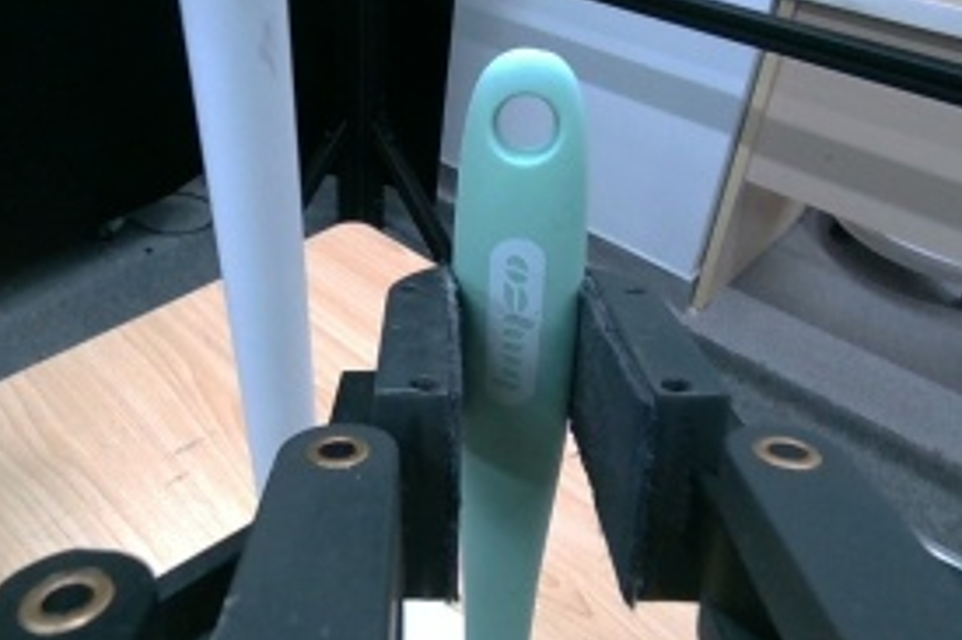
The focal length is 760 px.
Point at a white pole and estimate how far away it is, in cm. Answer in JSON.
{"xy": [239, 159], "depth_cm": 14.7}
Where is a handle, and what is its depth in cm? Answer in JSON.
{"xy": [515, 323], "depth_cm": 10.1}
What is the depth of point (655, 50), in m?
1.43
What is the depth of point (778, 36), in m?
0.99
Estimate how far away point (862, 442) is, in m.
1.39
